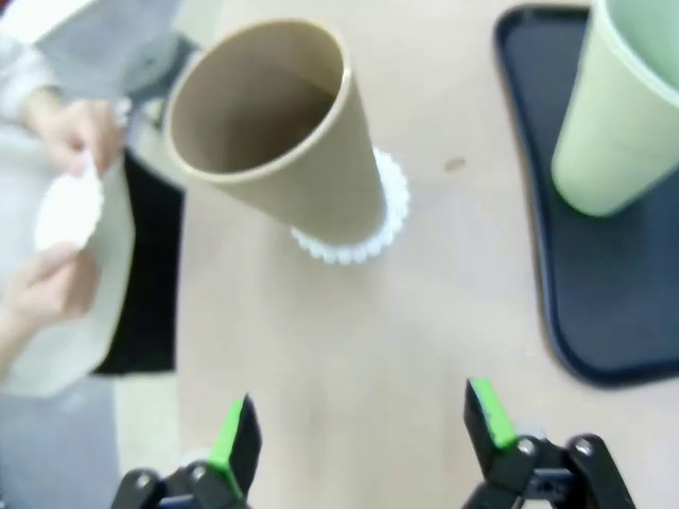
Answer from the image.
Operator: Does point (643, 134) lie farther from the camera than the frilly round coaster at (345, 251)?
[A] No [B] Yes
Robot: [A]
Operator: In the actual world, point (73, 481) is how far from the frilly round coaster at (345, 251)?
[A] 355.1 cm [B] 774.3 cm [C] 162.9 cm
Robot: [C]
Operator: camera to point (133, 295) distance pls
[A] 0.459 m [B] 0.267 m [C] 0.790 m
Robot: [A]
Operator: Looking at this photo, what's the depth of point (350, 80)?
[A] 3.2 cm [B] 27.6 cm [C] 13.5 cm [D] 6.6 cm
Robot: [C]
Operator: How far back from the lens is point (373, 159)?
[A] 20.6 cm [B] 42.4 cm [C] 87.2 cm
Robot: [A]
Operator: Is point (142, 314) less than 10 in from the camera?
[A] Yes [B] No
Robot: [B]
